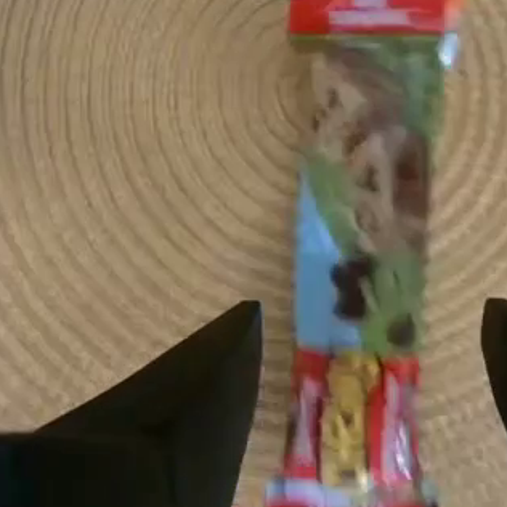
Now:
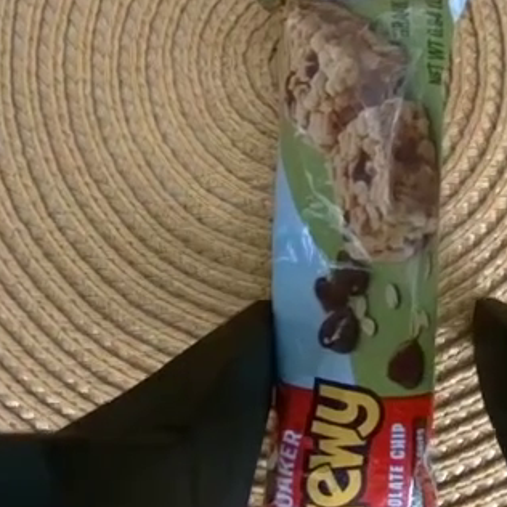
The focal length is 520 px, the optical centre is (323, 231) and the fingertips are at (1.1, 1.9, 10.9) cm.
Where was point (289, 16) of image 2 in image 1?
[317, 59]
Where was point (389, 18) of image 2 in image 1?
[394, 63]
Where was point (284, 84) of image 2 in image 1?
[311, 112]
